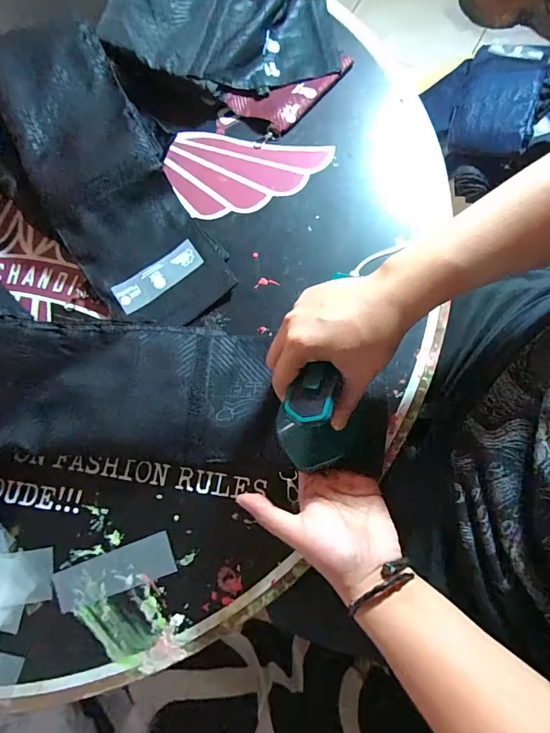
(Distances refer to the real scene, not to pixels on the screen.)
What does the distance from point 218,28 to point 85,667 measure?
2.347 feet

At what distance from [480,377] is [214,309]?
0.301 metres

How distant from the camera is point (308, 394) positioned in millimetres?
341

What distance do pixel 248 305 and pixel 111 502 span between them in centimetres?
25.0

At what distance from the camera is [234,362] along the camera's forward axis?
44.8 cm

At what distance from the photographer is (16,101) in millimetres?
485

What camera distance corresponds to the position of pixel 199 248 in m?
0.482

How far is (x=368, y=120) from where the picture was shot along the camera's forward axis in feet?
1.590

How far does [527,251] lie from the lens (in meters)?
0.298

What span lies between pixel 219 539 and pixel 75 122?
0.499 meters

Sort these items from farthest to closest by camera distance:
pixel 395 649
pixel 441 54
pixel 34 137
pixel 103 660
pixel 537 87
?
pixel 441 54 → pixel 537 87 → pixel 34 137 → pixel 103 660 → pixel 395 649

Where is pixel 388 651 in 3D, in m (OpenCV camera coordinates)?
(0.086, 0.209, 0.319)

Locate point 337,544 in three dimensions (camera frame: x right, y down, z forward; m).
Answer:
(0.053, 0.140, 0.341)

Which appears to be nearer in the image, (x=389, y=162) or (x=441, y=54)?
(x=389, y=162)

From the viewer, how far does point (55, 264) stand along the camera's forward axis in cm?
51.6

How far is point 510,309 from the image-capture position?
1.339 ft

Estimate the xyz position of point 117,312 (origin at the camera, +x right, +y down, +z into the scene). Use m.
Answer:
(-0.176, -0.065, 0.484)

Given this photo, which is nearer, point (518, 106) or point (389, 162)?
point (389, 162)

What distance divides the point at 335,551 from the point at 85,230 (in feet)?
1.403

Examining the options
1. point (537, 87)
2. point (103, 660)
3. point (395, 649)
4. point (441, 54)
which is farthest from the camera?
point (441, 54)

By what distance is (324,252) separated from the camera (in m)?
0.465

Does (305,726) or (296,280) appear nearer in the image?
(296,280)

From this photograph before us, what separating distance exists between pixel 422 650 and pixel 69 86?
2.201 ft
